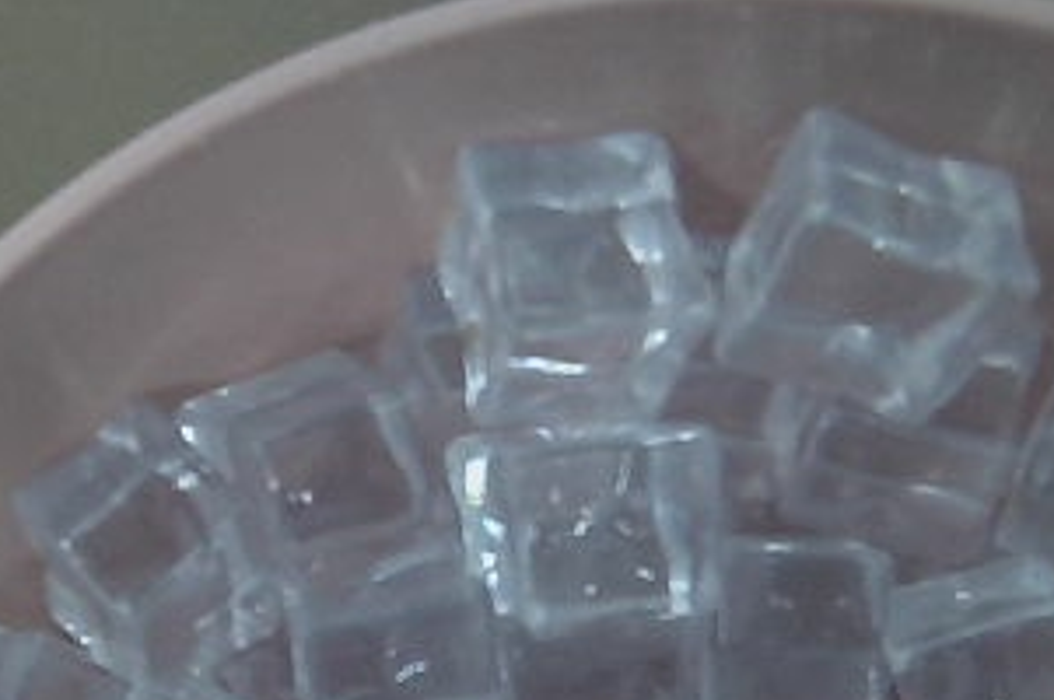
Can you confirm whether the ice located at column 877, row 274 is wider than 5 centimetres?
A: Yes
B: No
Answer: B
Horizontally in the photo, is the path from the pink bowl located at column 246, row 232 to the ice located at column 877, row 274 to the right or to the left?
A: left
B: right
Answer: B
